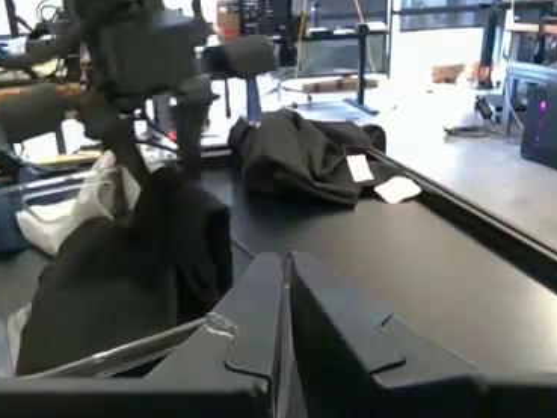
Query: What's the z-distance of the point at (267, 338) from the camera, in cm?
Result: 6.7 cm.
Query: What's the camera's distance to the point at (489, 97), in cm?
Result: 329.1 cm.
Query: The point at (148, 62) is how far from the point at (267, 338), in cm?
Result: 24.6 cm.
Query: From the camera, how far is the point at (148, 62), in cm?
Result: 27.8 cm.
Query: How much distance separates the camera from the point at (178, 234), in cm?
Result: 33.5 cm.
